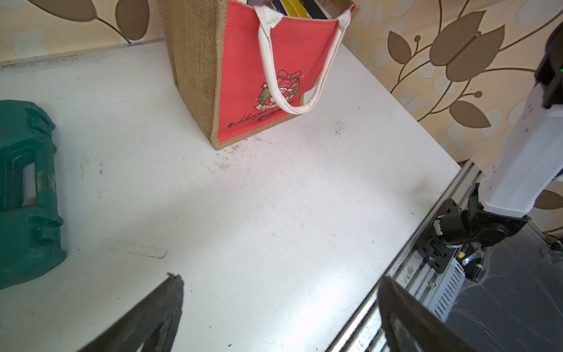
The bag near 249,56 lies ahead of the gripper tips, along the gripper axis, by 25.5 centimeters.
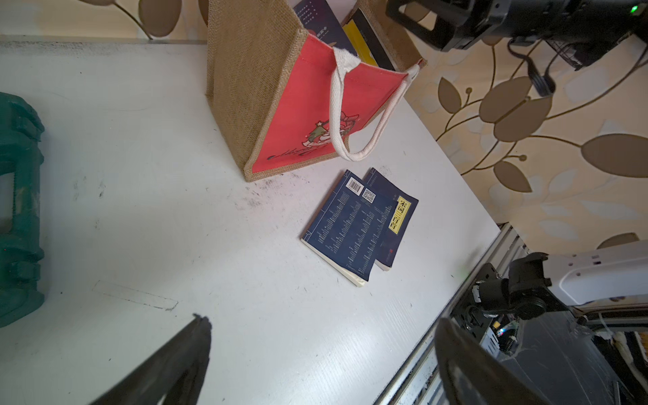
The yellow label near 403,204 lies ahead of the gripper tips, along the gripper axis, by 38.4 centimeters.
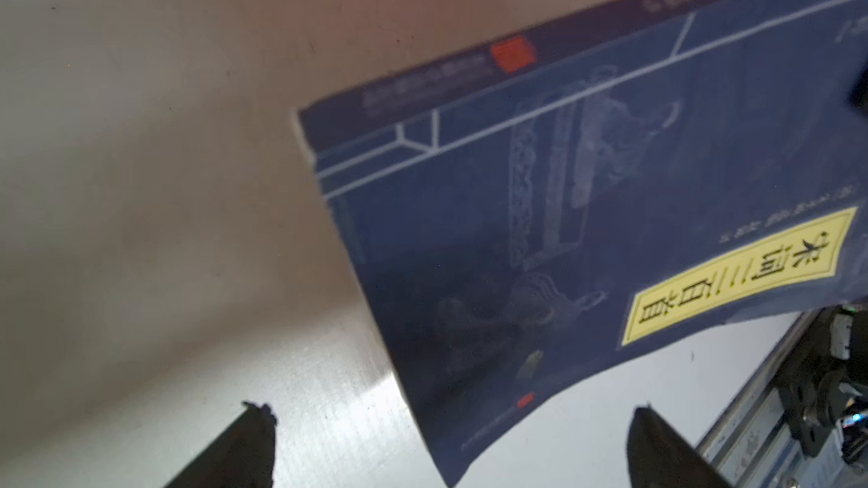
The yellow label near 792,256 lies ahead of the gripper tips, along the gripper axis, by 6.6 centimeters.
